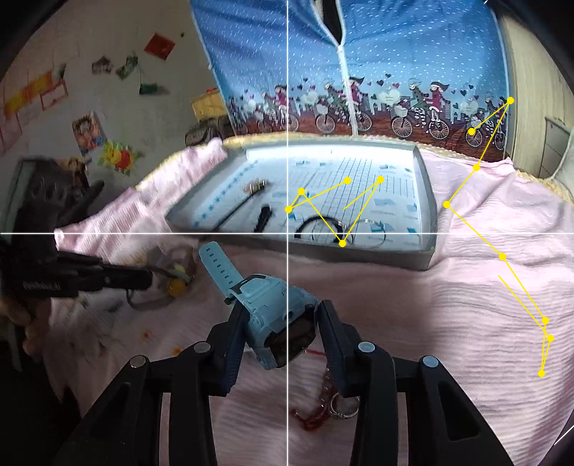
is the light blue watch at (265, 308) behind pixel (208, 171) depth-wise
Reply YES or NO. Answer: NO
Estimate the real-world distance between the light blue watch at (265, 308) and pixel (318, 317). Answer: Roughly 2.8 centimeters in a straight line.
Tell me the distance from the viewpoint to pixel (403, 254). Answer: 16.3 centimeters from the camera.
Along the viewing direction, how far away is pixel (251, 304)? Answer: Its depth is about 10.4 centimeters.
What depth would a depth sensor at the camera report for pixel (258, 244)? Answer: 23.0 centimeters, roughly.
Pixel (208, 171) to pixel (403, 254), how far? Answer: I get 35.1 centimeters.
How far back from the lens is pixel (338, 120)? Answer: It's 88.1 centimeters away.
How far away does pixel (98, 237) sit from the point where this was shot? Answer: Around 28.8 centimeters.
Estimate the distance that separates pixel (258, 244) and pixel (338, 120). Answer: Roughly 92.7 centimeters in a straight line.
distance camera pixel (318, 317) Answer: Roughly 10.7 centimeters from the viewpoint.
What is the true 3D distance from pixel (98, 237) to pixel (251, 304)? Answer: My estimate is 36.6 centimeters.
